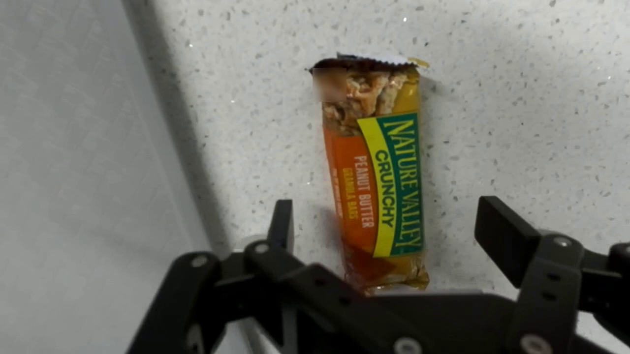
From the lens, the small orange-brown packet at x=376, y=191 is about 6.3 inches away.
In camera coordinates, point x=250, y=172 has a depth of 7.3 inches.
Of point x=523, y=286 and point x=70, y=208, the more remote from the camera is point x=70, y=208.
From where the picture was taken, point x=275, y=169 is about 7.2 inches away.
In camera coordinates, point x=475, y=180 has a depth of 7.2 inches.
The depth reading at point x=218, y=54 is 6.5 inches.
